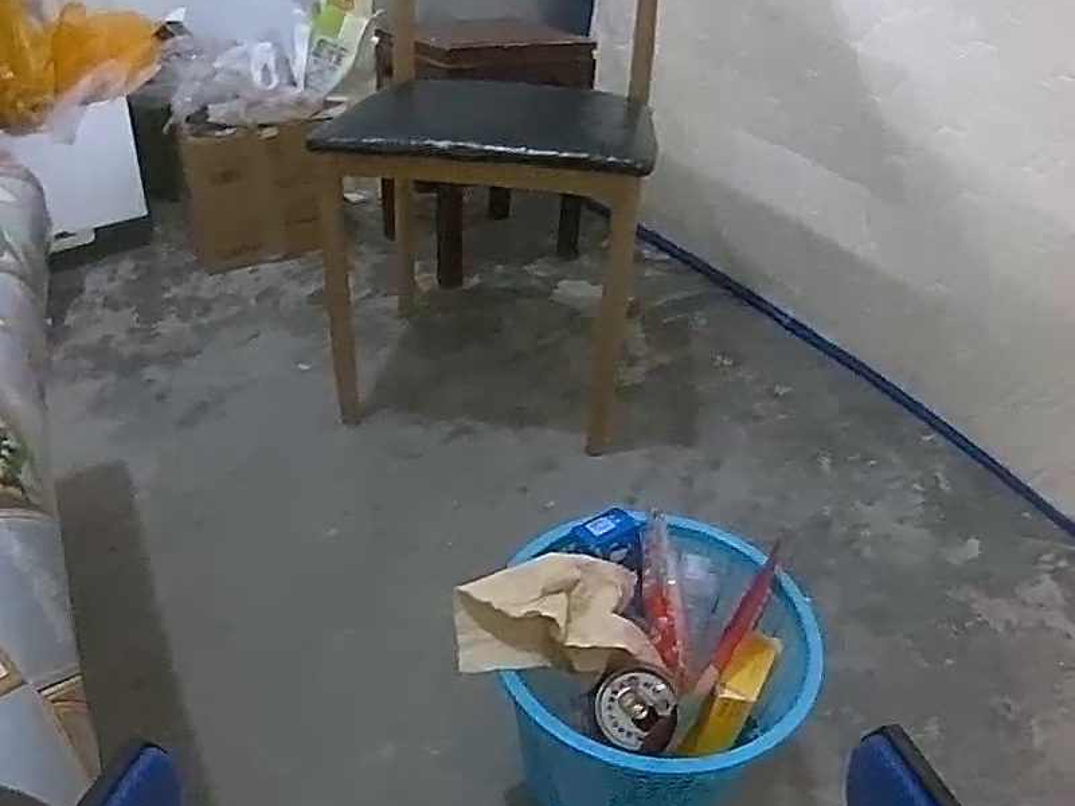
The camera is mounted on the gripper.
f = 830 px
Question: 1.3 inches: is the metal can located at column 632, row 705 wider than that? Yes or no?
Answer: Yes.

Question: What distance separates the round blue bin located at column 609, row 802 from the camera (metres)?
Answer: I'd say 0.59 metres.

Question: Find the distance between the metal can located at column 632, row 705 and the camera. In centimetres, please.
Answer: Estimated at 55 centimetres.

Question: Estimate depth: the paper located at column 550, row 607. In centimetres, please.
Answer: The depth is 56 centimetres.

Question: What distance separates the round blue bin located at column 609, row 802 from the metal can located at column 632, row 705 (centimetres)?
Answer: It's about 9 centimetres.

